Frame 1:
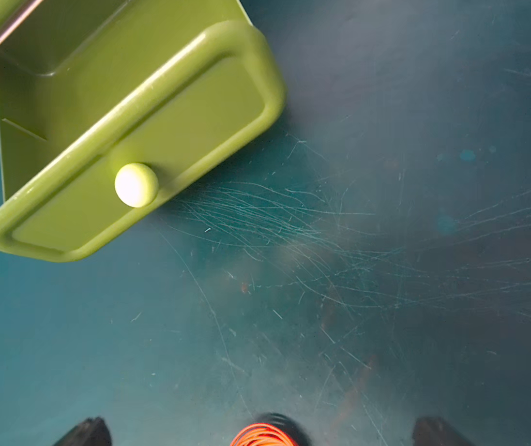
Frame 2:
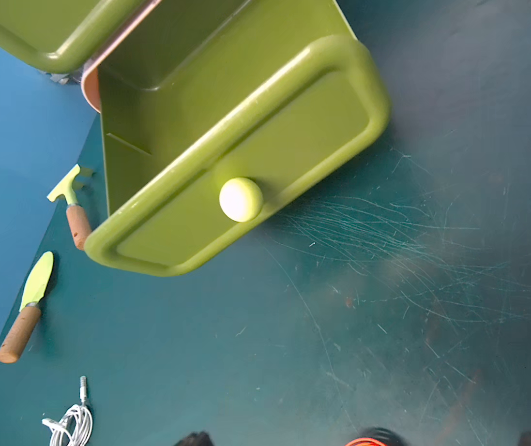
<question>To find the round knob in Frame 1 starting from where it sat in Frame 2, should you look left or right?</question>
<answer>left</answer>
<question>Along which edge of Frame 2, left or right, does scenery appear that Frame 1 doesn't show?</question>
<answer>left</answer>
